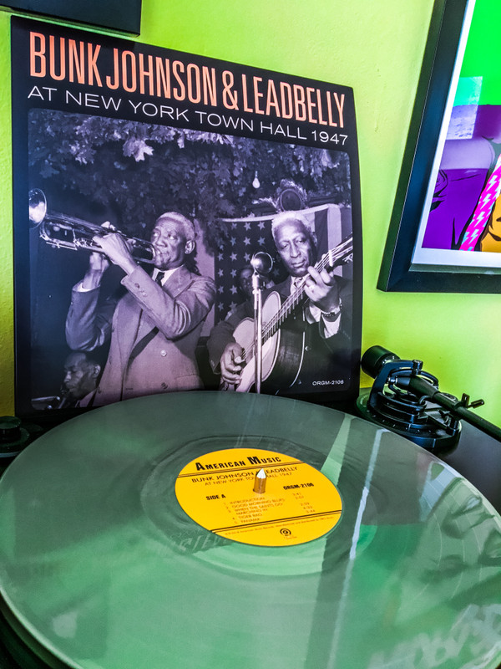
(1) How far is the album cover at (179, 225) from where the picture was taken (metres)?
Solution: 0.687m
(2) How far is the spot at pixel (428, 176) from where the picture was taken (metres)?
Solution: 0.780m
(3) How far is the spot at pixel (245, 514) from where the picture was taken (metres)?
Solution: 0.543m
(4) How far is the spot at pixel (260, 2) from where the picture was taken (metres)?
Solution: 0.691m
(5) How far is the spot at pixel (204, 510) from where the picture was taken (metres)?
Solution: 0.541m
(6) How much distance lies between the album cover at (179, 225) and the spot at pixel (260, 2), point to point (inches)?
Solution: 8.0in
